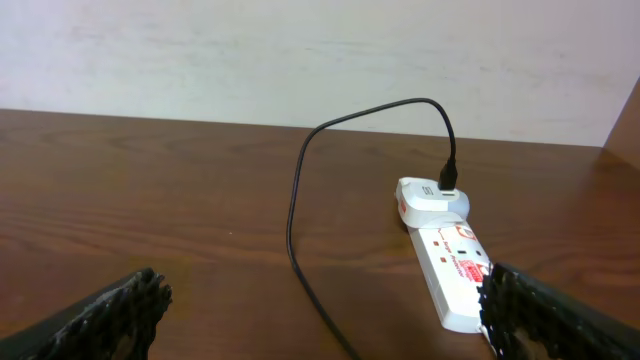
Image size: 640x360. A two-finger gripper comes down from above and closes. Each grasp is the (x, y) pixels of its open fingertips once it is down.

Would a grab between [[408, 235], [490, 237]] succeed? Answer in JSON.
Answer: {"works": false, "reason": "slips"}

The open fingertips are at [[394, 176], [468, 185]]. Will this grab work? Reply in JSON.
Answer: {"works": true}

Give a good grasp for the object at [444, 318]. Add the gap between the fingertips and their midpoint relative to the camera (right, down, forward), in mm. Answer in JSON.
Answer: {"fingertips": [[393, 210], [478, 216]], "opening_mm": 90, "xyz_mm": [126, 37, 344]}

